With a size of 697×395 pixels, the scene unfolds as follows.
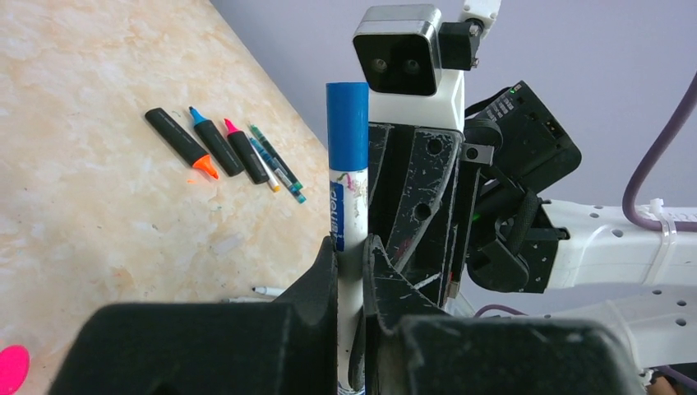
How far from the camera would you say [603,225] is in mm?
277

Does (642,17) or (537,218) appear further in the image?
(642,17)

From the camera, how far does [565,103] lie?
0.563 meters

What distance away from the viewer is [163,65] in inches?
17.84

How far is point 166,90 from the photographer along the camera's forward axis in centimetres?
43.0

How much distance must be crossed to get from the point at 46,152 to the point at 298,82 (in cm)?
47.1

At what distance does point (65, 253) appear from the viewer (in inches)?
10.26

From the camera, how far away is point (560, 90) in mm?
559

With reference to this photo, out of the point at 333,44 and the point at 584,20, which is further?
the point at 333,44

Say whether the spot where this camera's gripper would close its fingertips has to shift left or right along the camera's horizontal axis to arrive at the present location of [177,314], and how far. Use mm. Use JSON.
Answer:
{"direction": "left", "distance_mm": 17}

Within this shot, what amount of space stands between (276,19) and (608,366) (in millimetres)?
748

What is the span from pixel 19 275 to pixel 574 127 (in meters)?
0.692

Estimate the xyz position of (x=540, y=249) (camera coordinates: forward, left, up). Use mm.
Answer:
(269, -142, -40)

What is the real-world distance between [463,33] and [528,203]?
5.63 inches

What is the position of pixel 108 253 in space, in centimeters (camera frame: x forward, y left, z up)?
(28.3, 19.7, -4.5)

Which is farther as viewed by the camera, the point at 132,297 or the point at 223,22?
the point at 223,22

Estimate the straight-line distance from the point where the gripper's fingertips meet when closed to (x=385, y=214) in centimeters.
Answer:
3.5

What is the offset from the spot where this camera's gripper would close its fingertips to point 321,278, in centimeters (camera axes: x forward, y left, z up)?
(-5.2, 0.9, -0.3)

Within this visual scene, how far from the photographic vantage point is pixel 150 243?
1.026 feet

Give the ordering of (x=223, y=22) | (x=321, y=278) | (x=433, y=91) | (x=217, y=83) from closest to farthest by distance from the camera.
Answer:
(x=321, y=278) < (x=433, y=91) < (x=217, y=83) < (x=223, y=22)

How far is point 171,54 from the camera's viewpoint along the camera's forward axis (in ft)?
1.560

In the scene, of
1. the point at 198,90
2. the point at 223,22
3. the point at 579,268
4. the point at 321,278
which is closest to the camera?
the point at 321,278

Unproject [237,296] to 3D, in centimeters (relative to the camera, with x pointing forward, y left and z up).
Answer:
(35.0, 11.5, -9.8)

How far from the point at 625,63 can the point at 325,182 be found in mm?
489

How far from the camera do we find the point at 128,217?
1.020 ft

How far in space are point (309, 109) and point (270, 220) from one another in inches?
13.10

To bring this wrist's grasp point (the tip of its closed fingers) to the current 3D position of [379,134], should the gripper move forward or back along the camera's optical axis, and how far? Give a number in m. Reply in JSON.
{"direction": "forward", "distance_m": 0.037}
